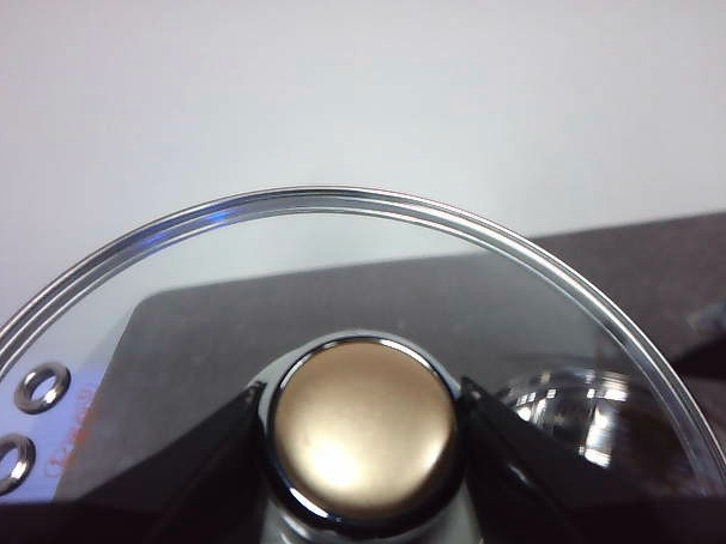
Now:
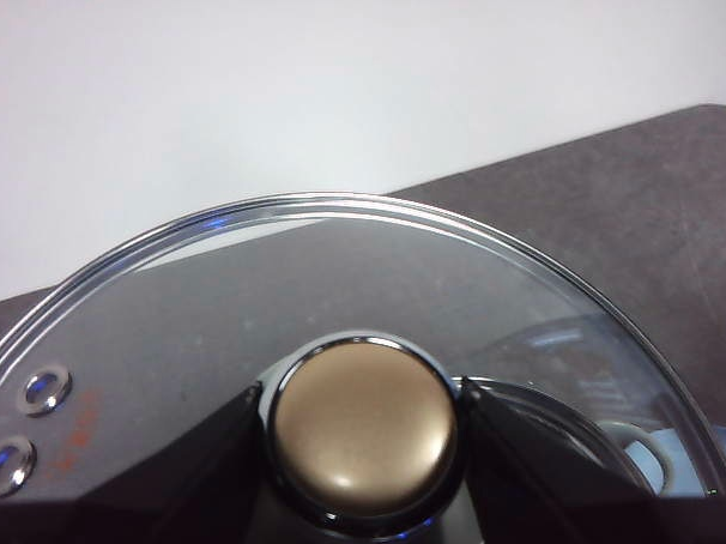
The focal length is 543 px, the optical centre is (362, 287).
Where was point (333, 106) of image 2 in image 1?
[500, 148]
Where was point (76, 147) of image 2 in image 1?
[287, 162]
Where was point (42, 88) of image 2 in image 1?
[274, 113]
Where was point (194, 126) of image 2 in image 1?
[380, 154]
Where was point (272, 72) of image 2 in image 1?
[452, 115]
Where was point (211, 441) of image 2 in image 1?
on the gripper
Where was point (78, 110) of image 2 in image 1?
[296, 133]
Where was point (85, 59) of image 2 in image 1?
[310, 93]
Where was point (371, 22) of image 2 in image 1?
[547, 78]
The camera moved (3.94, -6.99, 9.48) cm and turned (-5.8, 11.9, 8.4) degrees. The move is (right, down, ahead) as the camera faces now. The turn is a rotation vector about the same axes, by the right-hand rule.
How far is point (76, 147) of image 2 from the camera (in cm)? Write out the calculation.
In image 1: (287, 162)
Lens distortion: small
Corrected for the turn = (287, 162) rotated by (5.8, -11.9, -8.4) degrees = (139, 116)
Disparity in x = 139 - 76 = 63 px
Pixels from centre = 139 - 362 = -223 px
Depth = (focal length × move right - pixels from centre × move ahead) / disparity = (543 × 3.94 - (-223) × 9.48) / 63 = (2139.42 - (-2114.04)) / 63 = 4253.46 / 63 = 67.5 cm
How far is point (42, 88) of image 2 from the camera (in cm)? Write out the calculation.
In image 1: (274, 113)
Lens distortion: small
Corrected for the turn = (274, 113) rotated by (5.8, -11.9, -8.4) degrees = (114, 62)
Disparity in x = 114 - 42 = 72 px
Pixels from centre = 114 - 362 = -248 px
Depth = (focal length × move right - pixels from centre × move ahead) / disparity = (543 × 3.94 - (-248) × 9.48) / 72 = (2139.42 - (-2351.04)) / 72 = 4490.46 / 72 = 62.4 cm
